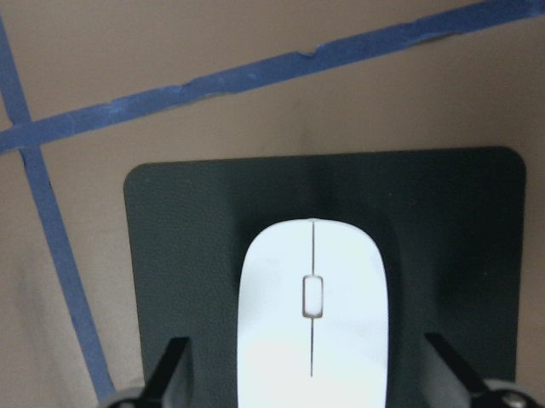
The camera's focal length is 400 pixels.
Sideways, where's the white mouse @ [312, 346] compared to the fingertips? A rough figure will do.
Roughly 3 millimeters right for the white mouse.
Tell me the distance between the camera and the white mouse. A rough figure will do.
That's 152 millimeters.
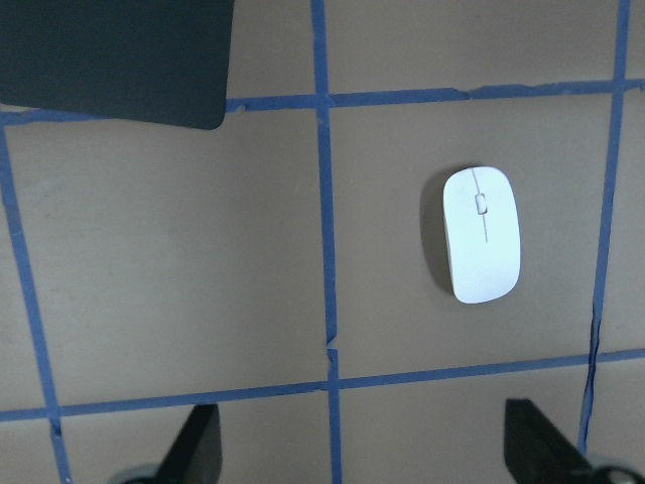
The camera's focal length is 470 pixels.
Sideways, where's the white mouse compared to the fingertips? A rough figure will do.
Roughly 109 millimeters right for the white mouse.
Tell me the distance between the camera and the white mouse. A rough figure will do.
That's 365 millimeters.
